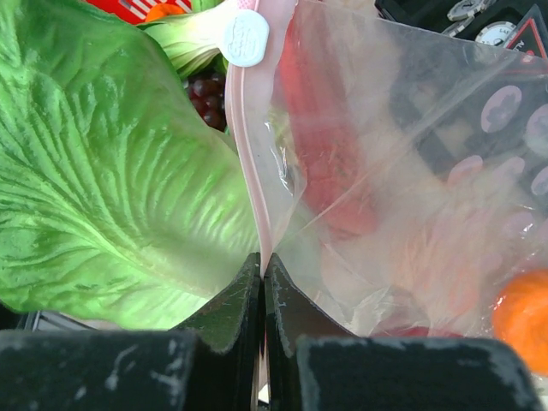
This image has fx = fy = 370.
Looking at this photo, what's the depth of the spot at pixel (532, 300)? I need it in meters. 0.285 meters
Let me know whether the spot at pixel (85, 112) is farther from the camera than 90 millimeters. yes
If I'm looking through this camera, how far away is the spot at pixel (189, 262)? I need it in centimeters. 14.3 centimeters
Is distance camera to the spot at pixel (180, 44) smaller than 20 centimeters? no
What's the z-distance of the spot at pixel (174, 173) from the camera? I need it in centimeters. 13.6 centimeters
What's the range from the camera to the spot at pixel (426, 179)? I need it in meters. 0.336 meters
